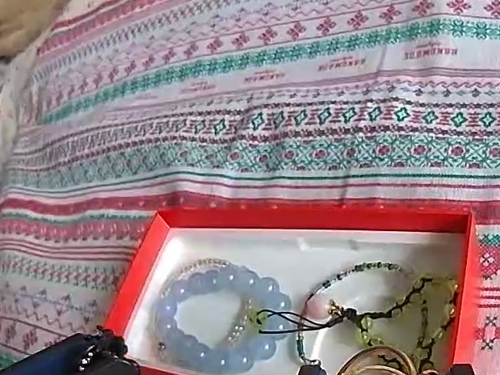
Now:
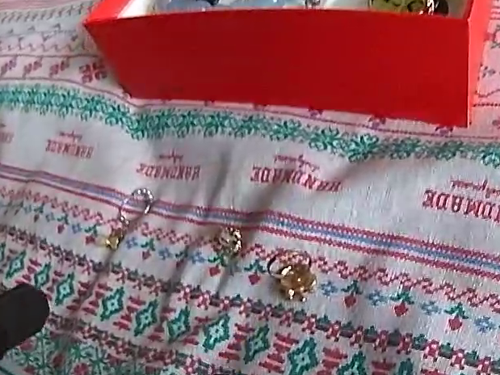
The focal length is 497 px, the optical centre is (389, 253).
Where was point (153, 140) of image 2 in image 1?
out of view
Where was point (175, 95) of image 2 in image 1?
out of view
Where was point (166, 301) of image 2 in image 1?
out of view
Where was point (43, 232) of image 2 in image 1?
out of view
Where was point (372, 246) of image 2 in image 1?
out of view
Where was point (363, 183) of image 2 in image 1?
out of view
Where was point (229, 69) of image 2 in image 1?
out of view
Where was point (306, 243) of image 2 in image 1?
out of view
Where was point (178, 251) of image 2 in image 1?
out of view
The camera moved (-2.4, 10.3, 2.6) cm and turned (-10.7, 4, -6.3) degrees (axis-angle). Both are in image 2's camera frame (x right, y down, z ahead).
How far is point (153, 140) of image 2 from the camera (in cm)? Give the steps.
In image 1: out of view, so can't triangulate
Depth by eye ~ 21.9 cm
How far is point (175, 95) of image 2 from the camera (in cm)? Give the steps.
In image 1: out of view, so can't triangulate
Depth by eye ~ 22.6 cm
